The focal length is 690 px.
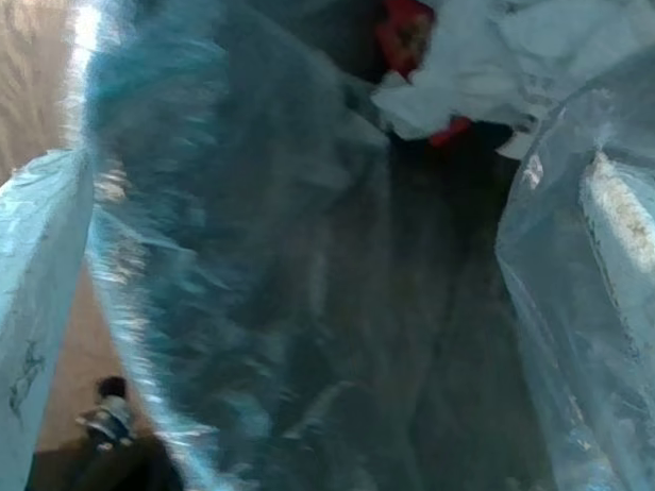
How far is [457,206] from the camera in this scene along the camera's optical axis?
1.016ft

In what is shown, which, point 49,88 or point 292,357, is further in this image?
point 49,88

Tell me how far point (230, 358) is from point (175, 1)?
0.085 m

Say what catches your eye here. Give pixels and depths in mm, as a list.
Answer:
- trash bag (259, 255): 175 mm
- red scrap (406, 29): 322 mm

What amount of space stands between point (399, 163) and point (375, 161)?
0.030m

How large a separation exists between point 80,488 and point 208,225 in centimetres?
32.9

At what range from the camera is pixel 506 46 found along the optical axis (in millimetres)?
303

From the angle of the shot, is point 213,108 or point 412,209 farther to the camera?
point 412,209

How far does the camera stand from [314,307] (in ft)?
0.661

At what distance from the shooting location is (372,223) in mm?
252

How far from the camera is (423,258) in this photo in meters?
0.271

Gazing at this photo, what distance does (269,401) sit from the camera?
17.5cm

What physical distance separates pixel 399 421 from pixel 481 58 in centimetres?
17.6

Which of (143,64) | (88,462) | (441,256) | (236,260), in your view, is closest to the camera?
(143,64)

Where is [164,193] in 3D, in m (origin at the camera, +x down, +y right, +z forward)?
(-0.011, -0.034, 0.138)

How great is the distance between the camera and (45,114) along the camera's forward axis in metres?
0.498

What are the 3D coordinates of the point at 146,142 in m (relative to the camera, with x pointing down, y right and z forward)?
(-0.020, -0.036, 0.130)

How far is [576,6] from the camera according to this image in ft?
0.939
